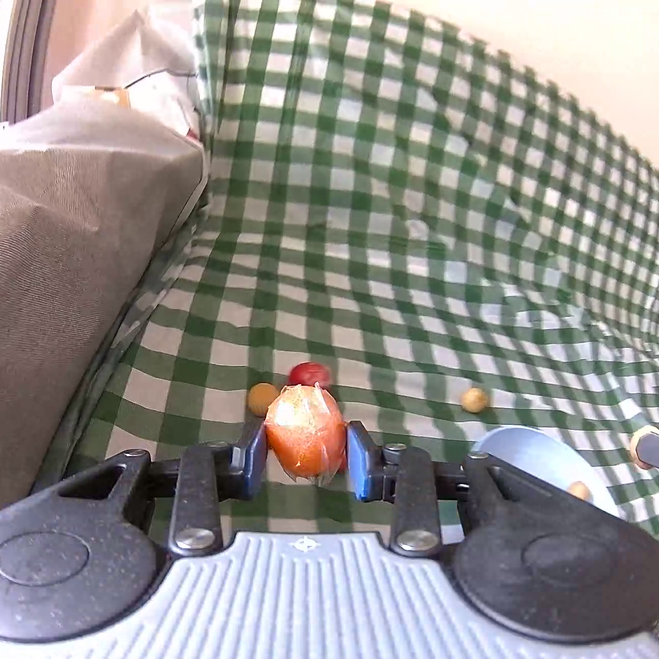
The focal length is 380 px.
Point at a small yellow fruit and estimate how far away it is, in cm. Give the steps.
Position in the image: (262, 390)
Edges: (251, 412), (270, 384)
Apparent size = √((270 - 251)² + (412 - 384)²) = 34 px
Real size ≈ 2.6 cm
Distance from the camera = focal length × real size / apparent size = 380 × 2.6 / 34 = 29.1 cm
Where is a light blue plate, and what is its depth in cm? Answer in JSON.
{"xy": [527, 449], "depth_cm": 31.7}
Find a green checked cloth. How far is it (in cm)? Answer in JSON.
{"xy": [420, 220], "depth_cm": 54.5}
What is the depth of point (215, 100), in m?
0.438
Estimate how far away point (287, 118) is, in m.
0.486
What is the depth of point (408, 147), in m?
0.523
